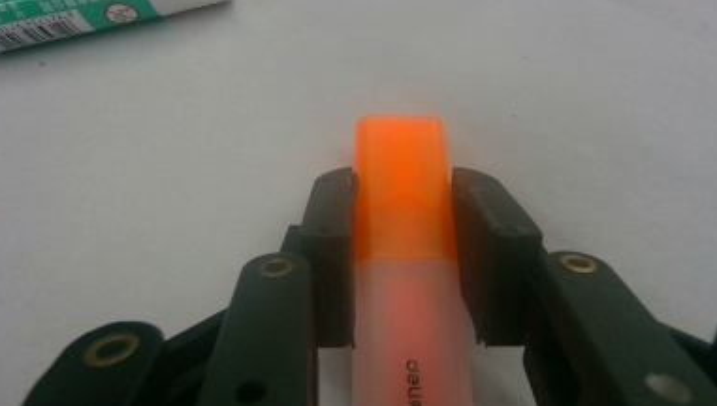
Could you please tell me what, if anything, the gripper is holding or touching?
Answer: The gripper's jaws are closed around an orange-capped highlighter.
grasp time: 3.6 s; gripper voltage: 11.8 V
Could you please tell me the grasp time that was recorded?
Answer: 3.6 s
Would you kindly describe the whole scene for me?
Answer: Two dark gripper jaws reach in from the bottom of the view, on either side of a marker with an orange cap and a translucent body. The surface beneath is plain and pale grey or white. In the top left corner, part of a green and white object with a barcode is visible.
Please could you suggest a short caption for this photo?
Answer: Robot gripper with an orange-capped marker
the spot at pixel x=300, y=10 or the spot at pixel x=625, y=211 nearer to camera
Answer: The spot at pixel x=625, y=211
